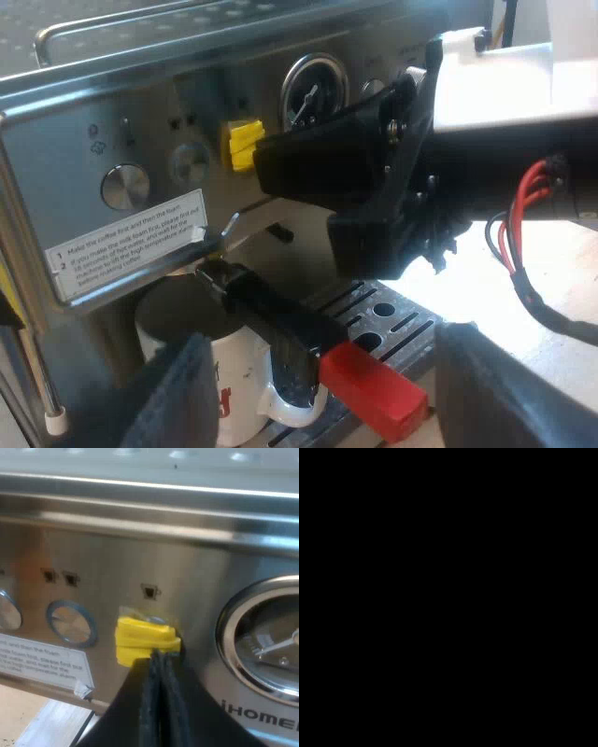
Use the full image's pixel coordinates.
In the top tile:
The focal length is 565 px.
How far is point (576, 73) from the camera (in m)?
0.19
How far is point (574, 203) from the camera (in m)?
0.20
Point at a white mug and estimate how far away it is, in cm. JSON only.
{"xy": [241, 387], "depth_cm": 34.9}
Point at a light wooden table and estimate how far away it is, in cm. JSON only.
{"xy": [560, 280], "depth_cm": 60.7}
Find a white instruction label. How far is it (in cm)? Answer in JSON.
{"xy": [121, 244], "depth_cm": 23.5}
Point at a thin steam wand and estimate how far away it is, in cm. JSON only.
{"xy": [43, 393], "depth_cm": 35.0}
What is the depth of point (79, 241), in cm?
22.1
